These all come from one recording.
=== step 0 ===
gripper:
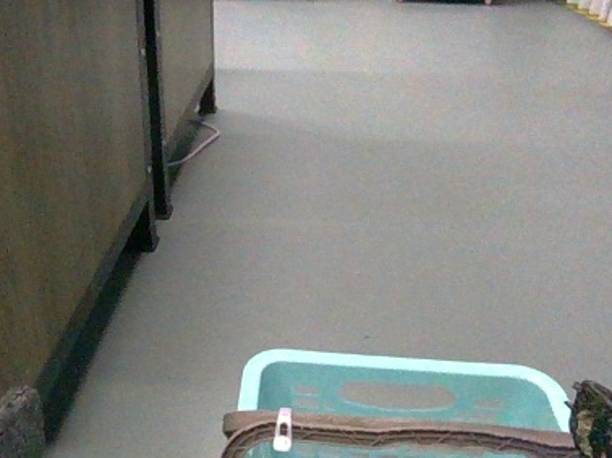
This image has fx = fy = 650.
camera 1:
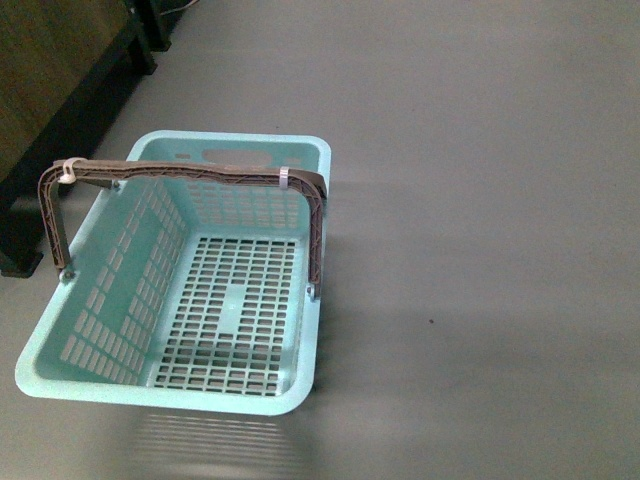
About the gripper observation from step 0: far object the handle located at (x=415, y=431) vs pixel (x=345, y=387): pixel (x=345, y=387)
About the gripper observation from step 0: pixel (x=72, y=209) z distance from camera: 77.9 cm
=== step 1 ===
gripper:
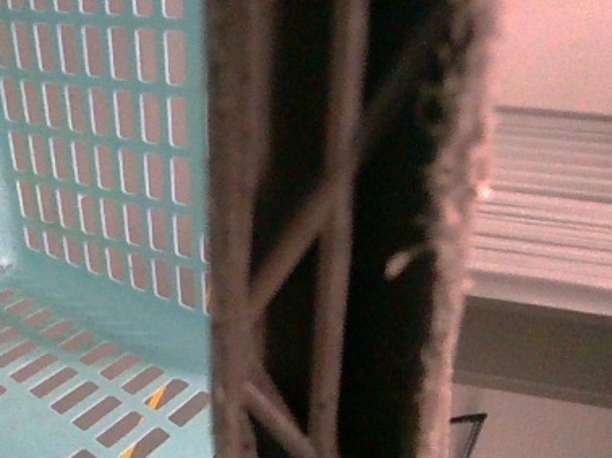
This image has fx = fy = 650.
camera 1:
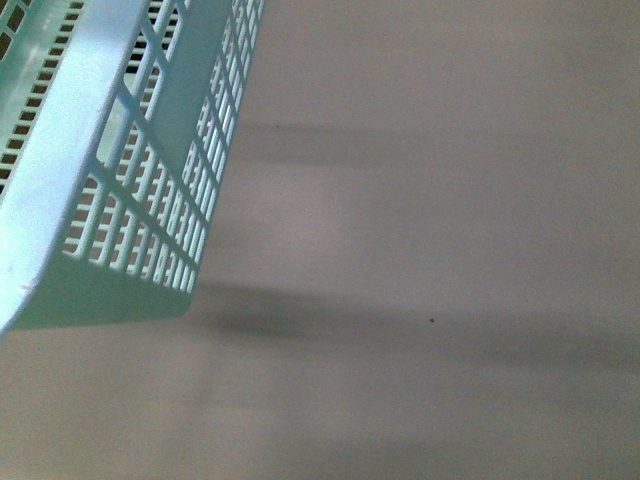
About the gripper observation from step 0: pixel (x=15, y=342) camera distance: 62.3 cm
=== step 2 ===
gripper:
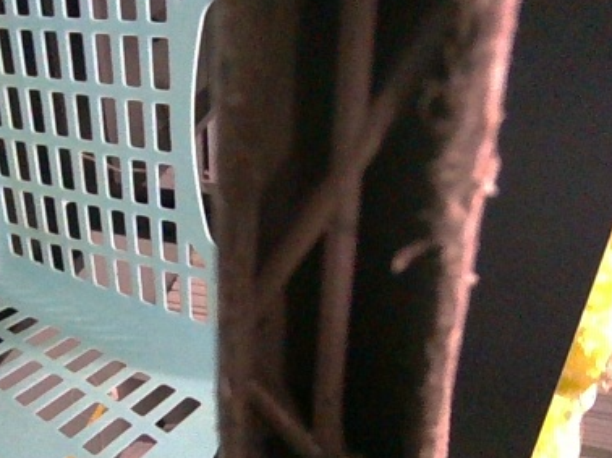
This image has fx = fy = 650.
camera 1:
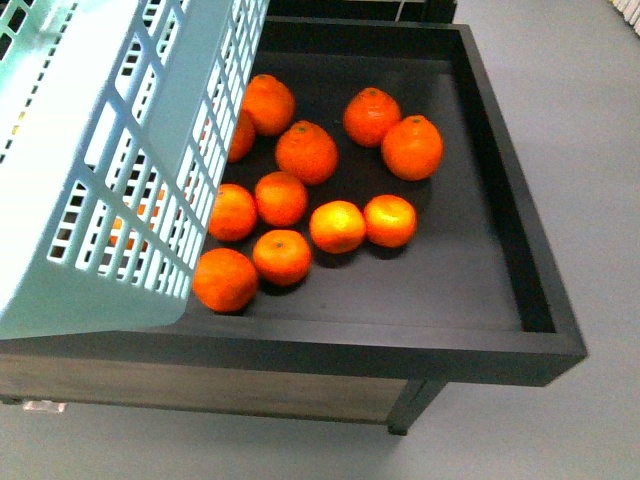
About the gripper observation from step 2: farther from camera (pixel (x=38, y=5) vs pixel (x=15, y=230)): pixel (x=15, y=230)
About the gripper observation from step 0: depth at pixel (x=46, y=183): 68.8 cm
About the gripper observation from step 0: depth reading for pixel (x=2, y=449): 7.5 cm
